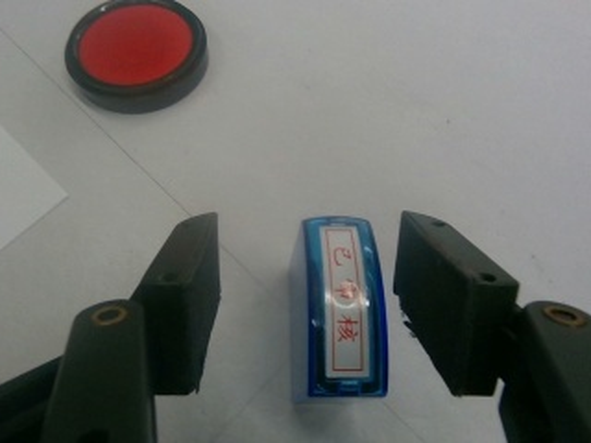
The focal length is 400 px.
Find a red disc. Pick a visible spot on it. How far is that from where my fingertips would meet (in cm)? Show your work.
Where the fingertips would meet: at (304, 251), depth ≈ 11.2 cm
Red disc: at (135, 41), depth ≈ 19.7 cm
Forward = object depth - fingertip depth = 19.7 - 11.2 = 8.5 cm
Right of the fingertips ≈ -7.6 cm
Down from the fingertips ≈ -9.7 cm
Straight-line distance = √(forward² + right² + down²) = √(8.5² + (-7.6)² + (-9.7)²) = 15.0 cm
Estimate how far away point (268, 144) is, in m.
0.185
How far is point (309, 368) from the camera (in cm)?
10.0
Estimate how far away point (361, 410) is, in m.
0.139
